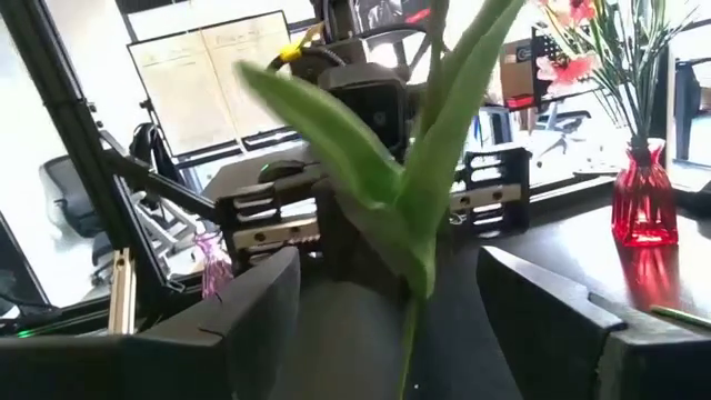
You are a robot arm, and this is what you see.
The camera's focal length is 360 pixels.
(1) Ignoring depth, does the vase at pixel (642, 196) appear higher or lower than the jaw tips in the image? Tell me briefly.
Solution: In the image, the vase at pixel (642, 196) appears higher than the jaw tips.
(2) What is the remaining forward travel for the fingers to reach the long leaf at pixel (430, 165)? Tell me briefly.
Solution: 2.9 centimeters in the pointing direction.
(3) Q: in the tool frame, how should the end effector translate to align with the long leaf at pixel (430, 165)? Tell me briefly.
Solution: Adjust 1.4 centimeters right and 2.3 centimeters up.
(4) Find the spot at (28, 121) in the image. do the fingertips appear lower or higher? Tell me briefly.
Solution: In the image, the fingertips appear lower than the spot at (28, 121).
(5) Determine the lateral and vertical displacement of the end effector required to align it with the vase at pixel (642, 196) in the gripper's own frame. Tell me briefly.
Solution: Shift 29.4 centimeters right and 7.5 centimeters down.
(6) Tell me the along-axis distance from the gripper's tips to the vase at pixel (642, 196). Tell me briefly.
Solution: 27.1 centimeters more.
